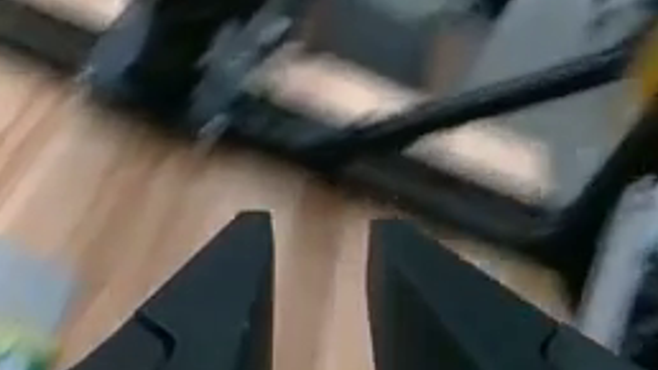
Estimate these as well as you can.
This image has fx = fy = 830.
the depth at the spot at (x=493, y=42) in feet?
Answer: 10.1 ft
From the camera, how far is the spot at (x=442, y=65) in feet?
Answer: 9.2 ft
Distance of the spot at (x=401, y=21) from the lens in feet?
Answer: 9.7 ft
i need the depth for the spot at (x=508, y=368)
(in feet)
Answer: 0.2 ft
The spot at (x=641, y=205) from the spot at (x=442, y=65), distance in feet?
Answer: 7.2 ft
